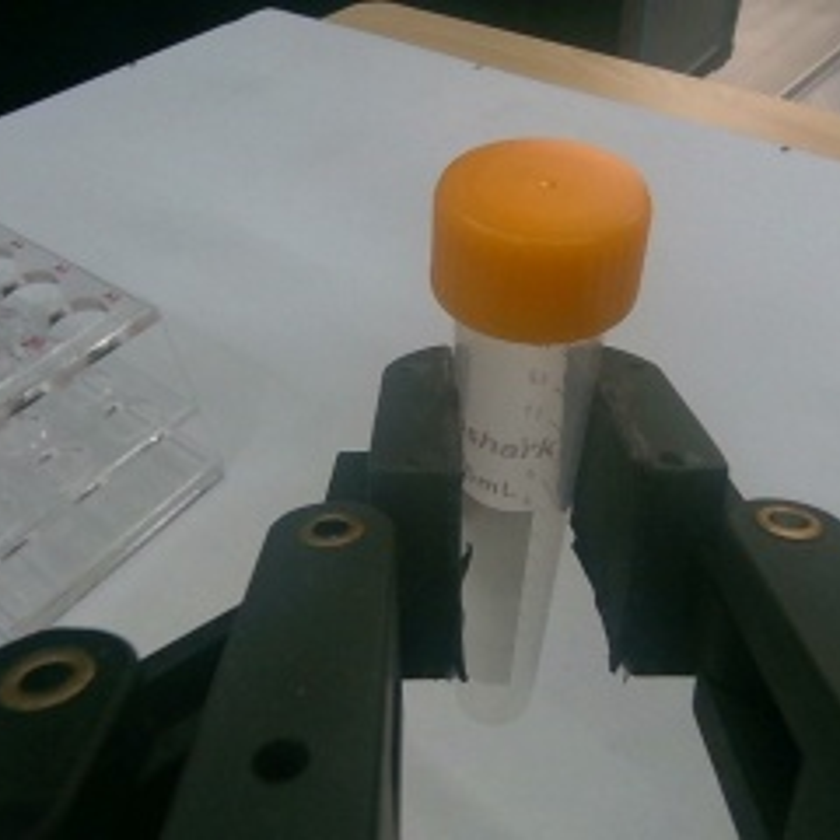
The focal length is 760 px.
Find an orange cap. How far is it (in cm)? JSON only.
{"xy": [540, 201], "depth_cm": 6.2}
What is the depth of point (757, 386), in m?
0.276
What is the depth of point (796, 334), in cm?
29.4
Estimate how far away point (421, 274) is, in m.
0.332
